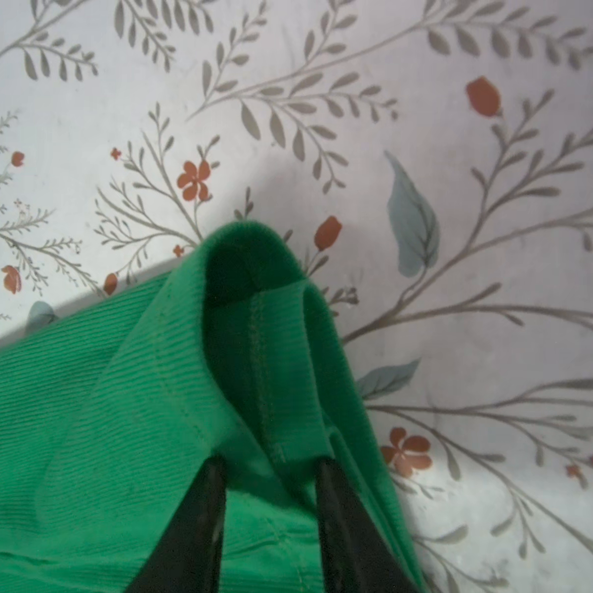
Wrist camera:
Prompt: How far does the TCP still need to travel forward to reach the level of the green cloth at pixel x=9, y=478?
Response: 34 mm forward.

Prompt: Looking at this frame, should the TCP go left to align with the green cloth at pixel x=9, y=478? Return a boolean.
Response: true

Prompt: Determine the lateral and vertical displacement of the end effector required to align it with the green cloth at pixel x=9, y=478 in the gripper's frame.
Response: 114 mm left, 48 mm down.

